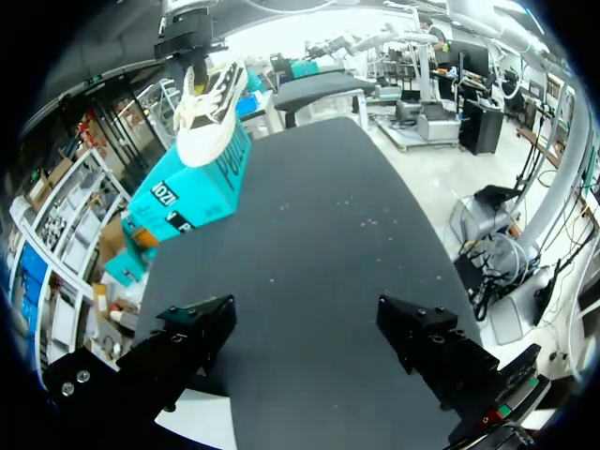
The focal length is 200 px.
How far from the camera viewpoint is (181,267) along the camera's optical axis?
393 mm

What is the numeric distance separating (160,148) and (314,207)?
154.39 inches

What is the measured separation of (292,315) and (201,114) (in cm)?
33.7

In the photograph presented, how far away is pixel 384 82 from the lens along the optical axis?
2.32 m

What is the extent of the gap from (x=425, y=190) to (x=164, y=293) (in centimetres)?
161.2

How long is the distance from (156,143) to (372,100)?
3.93 m

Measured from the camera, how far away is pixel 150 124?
2520mm

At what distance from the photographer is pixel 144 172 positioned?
2320 millimetres

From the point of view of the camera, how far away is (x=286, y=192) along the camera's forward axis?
452 mm

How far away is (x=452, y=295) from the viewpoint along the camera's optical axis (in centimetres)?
22.0

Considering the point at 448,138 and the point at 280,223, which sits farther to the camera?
the point at 448,138

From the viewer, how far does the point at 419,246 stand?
0.936 feet

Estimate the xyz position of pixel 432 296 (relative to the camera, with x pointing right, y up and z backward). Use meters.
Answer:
(0.182, -0.095, -0.231)

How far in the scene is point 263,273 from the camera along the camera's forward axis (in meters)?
0.33

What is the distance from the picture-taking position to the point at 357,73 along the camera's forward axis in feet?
11.64

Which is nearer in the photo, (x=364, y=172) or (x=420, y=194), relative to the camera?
(x=364, y=172)

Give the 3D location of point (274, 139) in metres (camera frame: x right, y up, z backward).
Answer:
(-0.117, 0.340, -0.678)

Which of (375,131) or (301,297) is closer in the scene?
(301,297)

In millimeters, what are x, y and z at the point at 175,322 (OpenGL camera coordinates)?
(-52, -37, -61)

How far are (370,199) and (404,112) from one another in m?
2.14

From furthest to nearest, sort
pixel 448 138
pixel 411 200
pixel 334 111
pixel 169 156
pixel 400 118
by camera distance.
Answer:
pixel 334 111 > pixel 400 118 > pixel 448 138 > pixel 169 156 > pixel 411 200

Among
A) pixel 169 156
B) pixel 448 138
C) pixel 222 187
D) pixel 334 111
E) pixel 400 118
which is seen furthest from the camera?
pixel 334 111

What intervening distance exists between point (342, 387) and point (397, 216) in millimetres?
292
